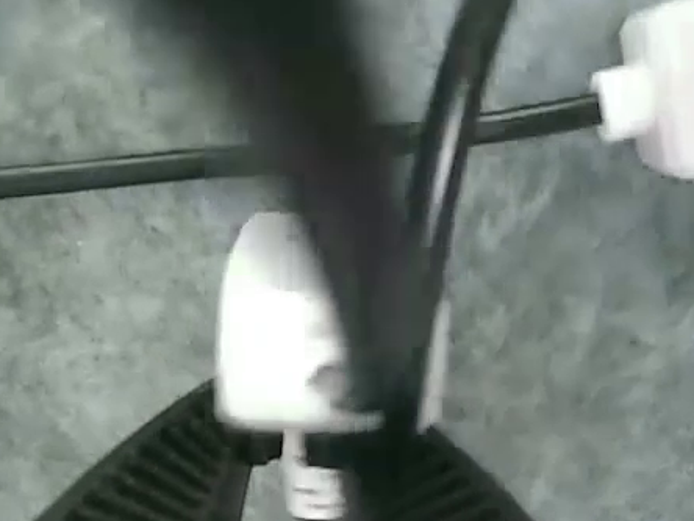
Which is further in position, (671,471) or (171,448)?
(671,471)

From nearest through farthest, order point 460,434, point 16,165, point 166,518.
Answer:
point 166,518, point 16,165, point 460,434

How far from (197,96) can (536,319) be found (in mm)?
75

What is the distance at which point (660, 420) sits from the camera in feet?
0.466

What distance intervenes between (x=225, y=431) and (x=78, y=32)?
6.8 centimetres

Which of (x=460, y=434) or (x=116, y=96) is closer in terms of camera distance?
(x=116, y=96)

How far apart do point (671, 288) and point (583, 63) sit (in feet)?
0.149

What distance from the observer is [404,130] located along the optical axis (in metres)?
0.123

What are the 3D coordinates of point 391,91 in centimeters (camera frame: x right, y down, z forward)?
(0.8, -2.9, 12.3)

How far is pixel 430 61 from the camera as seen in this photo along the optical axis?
0.398 feet

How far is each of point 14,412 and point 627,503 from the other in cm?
12.1

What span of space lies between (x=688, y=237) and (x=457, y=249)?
42mm

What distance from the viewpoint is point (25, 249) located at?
0.123 meters

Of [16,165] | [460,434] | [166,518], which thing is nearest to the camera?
[166,518]

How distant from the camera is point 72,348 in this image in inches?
5.09

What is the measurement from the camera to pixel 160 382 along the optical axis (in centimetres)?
13.2

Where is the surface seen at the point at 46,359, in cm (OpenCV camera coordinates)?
(-5.5, 1.8, 13.0)

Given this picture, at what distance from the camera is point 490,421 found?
5.59 inches

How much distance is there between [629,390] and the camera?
14.0cm

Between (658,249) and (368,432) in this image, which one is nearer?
(368,432)

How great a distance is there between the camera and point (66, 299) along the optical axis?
0.415ft

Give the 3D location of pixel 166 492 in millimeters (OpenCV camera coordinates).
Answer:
(-23, 30, 92)
